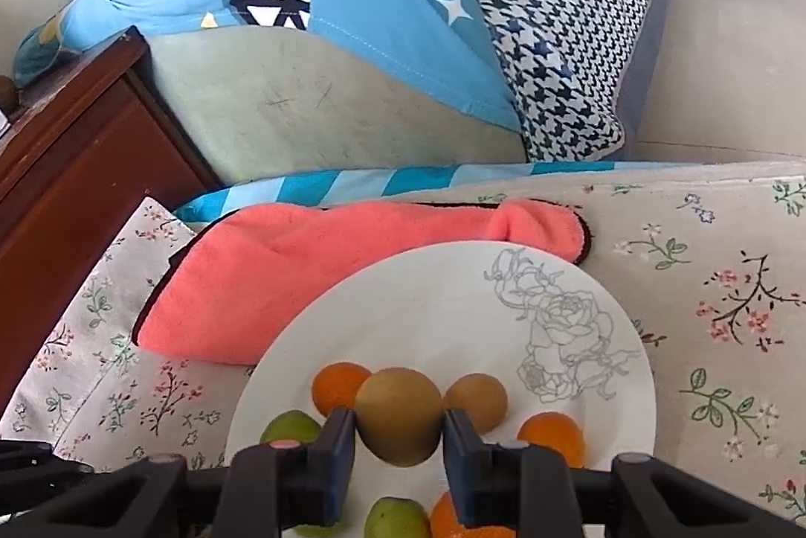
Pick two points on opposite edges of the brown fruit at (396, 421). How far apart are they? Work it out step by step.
Physical size ≈ 2.6 cm
Edge pixels: (391, 463), (403, 367)
Apparent size = sqrt((403 - 391)^2 + (463 - 367)^2) = 97 px
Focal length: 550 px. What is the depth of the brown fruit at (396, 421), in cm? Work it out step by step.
Depth = focal length * physical size / apparent size = 550 * 2.6 / 97 = 14.7 cm
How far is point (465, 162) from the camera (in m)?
0.40
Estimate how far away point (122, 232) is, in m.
0.45
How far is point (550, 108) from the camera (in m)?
0.44
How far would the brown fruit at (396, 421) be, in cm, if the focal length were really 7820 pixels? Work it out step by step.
Depth = focal length * physical size / apparent size = 7820 * 2.6 / 97 = 209.6 cm
